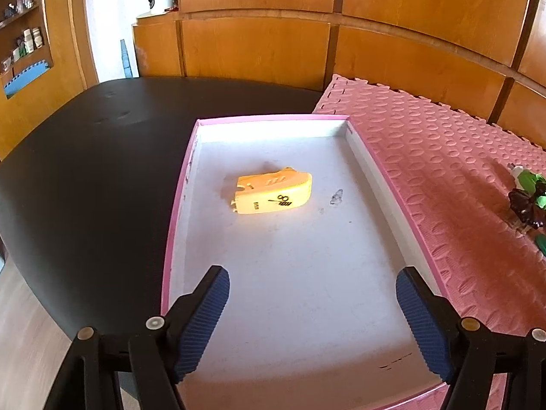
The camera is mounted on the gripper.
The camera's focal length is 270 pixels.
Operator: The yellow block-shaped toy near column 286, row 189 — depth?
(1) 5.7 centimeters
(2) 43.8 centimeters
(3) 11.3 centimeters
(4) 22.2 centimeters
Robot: (4)
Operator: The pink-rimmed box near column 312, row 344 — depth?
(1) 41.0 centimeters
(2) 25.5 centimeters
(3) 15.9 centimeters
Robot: (3)
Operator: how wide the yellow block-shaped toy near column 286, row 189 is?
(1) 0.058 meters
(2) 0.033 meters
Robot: (2)
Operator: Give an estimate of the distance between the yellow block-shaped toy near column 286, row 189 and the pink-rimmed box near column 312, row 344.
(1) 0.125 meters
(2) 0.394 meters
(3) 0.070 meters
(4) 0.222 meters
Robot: (1)
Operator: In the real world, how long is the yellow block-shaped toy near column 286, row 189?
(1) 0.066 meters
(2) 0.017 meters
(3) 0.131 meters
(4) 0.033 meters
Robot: (1)
